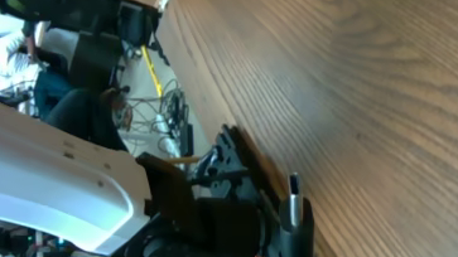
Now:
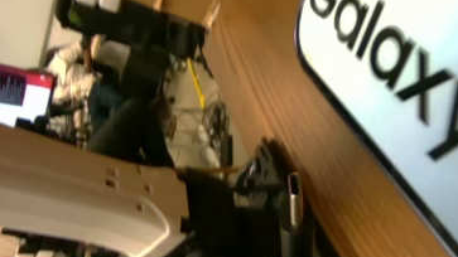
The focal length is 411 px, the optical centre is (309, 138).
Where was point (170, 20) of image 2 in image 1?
[122, 5]
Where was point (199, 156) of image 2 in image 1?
[158, 147]
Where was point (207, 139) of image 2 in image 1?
[166, 129]
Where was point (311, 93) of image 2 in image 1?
[274, 76]
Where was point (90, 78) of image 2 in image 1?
[35, 68]
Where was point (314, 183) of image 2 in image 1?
[280, 170]
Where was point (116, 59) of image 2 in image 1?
[64, 47]
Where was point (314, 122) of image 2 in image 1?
[279, 106]
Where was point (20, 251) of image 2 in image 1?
out of view
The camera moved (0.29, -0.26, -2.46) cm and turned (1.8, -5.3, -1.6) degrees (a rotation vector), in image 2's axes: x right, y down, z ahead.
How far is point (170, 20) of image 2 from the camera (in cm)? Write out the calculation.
Same point in image 1: (122, 5)
Lens distortion: small
Corrected for the turn = (122, 5) rotated by (-1.8, 5.3, 1.6) degrees = (171, 19)
Parallax in x = 171 - 170 = 1 px, too small to triangulate
Estimated depth ≈ 346.0 cm
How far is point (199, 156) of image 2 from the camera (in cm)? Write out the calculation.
Same point in image 1: (158, 147)
Lens distortion: small
Corrected for the turn = (158, 147) rotated by (-1.8, 5.3, 1.6) degrees = (199, 156)
Parallax in x = 199 - 199 = 0 px, too small to triangulate
Estimated depth ≈ 331.5 cm
